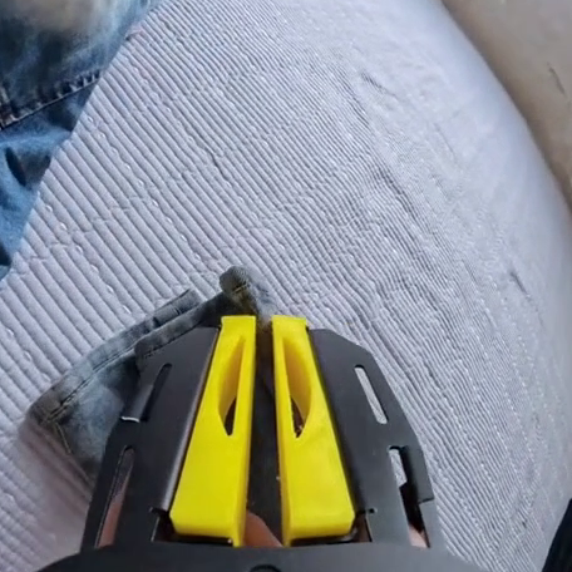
Okay, the spot at pixel (355, 242) versus the spot at pixel (457, 285): which one's closer to the camera?
A. the spot at pixel (355, 242)
B. the spot at pixel (457, 285)
A
Could you tell me how far apart the spot at pixel (438, 373) and the spot at pixel (374, 277) really are?
A. 85 millimetres
B. 161 millimetres
B
Between the spot at pixel (138, 294) and the spot at pixel (374, 277), which is nearer the lens?
A. the spot at pixel (374, 277)
B. the spot at pixel (138, 294)
B
Which is nearer to the camera, would you say: the spot at pixel (180, 168) or the spot at pixel (64, 403)?
A. the spot at pixel (180, 168)
B. the spot at pixel (64, 403)
B
